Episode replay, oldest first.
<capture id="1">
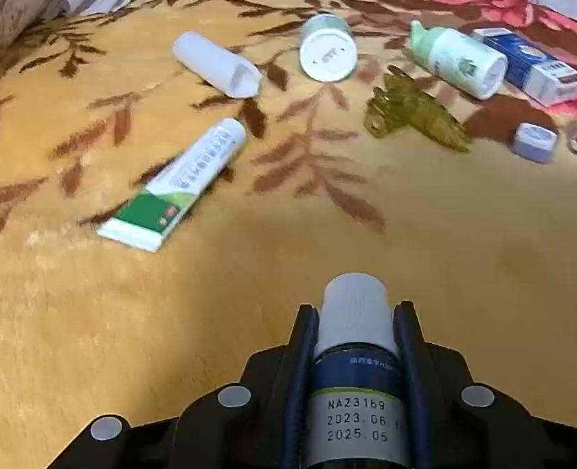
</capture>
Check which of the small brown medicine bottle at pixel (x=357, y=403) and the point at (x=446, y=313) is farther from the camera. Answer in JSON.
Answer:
{"value": "point at (x=446, y=313)"}
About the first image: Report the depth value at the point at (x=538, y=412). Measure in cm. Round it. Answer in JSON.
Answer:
{"value_cm": 12}
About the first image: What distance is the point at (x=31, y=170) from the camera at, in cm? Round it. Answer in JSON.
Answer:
{"value_cm": 26}
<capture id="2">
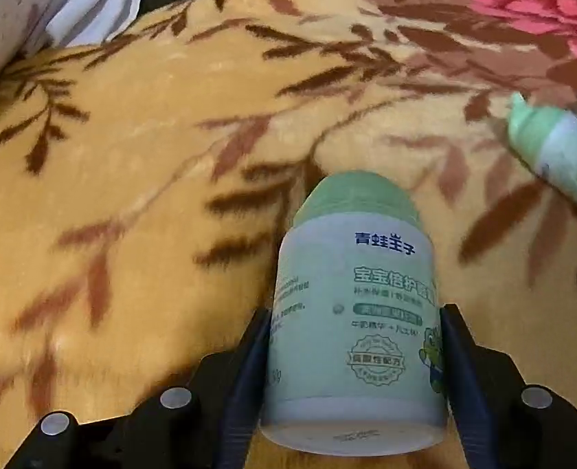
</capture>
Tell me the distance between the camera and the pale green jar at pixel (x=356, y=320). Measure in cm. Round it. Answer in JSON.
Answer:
{"value_cm": 9}
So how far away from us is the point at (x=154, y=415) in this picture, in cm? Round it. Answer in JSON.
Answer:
{"value_cm": 7}
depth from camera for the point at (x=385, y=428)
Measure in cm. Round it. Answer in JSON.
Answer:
{"value_cm": 9}
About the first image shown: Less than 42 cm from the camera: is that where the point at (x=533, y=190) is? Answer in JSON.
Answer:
{"value": true}
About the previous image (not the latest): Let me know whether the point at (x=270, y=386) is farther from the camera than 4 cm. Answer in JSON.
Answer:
{"value": true}
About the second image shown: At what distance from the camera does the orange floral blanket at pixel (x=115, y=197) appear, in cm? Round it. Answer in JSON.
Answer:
{"value_cm": 25}
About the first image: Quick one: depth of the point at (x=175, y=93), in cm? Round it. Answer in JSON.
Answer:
{"value_cm": 32}
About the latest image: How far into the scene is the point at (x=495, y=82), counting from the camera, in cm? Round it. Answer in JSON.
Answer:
{"value_cm": 32}
